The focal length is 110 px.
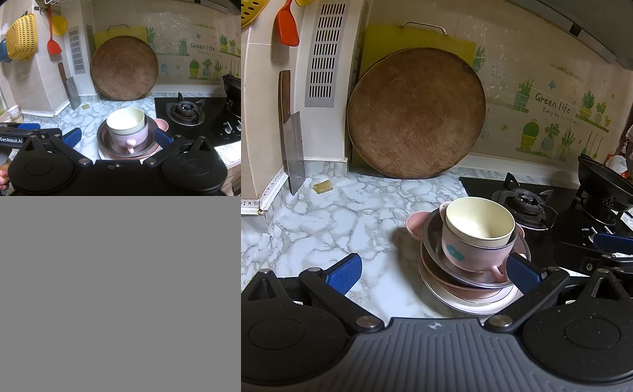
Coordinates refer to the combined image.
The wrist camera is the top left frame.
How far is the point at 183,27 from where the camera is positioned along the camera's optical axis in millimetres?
485

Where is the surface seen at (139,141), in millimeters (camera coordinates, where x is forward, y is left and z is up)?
(284, -58, -103)

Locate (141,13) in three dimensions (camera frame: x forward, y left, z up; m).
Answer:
(0.509, -0.142, 0.533)

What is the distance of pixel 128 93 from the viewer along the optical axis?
0.635 metres

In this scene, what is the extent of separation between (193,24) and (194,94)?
1.519 ft

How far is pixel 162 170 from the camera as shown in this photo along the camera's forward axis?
4.7 centimetres

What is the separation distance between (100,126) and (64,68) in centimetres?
43.8

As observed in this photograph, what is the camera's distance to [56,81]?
0.521 metres

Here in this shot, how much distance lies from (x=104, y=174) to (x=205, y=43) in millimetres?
831

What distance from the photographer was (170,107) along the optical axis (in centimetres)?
46.1

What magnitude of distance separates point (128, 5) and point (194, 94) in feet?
2.343

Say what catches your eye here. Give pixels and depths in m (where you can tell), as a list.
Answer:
- black wok (232,87)
- yellow cutting board (120,32): 0.557 m

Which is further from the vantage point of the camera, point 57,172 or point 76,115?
point 76,115

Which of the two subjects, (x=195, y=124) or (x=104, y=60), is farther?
(x=104, y=60)

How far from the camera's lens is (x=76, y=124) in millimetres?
514

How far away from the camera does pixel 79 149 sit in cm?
36.9

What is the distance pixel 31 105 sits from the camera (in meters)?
0.537

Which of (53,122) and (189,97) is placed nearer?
(53,122)
